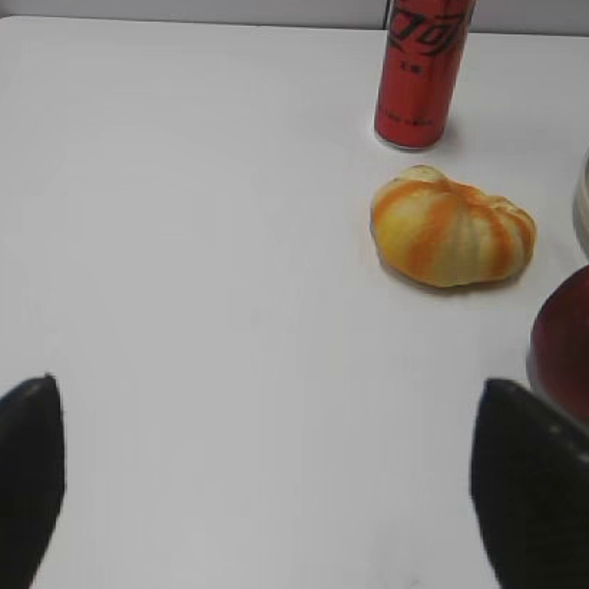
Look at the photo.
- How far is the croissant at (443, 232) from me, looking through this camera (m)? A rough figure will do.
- 0.41 m
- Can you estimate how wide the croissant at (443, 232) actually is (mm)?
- 65 mm
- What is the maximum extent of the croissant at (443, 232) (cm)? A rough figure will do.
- 10 cm
